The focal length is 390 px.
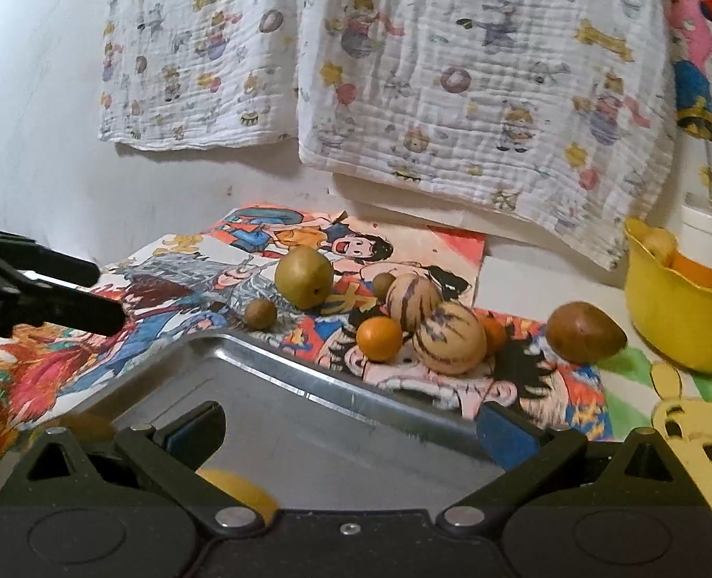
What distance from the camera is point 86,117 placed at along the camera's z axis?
0.69m

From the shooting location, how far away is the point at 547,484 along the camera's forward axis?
0.200ft

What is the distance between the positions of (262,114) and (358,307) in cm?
32.4

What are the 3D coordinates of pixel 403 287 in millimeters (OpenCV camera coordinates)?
(40, -1, 325)

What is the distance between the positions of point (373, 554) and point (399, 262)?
1.414 feet

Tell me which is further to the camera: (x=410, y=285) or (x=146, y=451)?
(x=410, y=285)

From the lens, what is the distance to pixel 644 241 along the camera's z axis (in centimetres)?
34.1

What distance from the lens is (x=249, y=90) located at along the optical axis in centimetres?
49.2

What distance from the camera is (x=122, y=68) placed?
576mm

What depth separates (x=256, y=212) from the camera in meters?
0.57

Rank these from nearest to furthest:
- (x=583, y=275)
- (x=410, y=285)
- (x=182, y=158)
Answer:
(x=410, y=285), (x=583, y=275), (x=182, y=158)

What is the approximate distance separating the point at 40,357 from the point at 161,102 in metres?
0.51

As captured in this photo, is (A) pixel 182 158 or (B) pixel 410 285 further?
(A) pixel 182 158

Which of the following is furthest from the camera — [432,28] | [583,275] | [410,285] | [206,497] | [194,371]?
[583,275]

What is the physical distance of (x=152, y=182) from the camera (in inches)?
27.06

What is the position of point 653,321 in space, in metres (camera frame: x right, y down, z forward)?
(0.293, 0.028, 0.301)

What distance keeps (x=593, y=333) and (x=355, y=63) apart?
0.39m

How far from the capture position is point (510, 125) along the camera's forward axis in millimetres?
402

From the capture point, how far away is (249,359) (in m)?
0.28

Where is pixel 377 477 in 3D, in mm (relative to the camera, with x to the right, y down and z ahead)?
(12, 106, 202)

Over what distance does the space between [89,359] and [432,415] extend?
0.923 feet

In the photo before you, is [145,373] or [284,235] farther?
[284,235]

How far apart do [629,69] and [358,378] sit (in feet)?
1.43
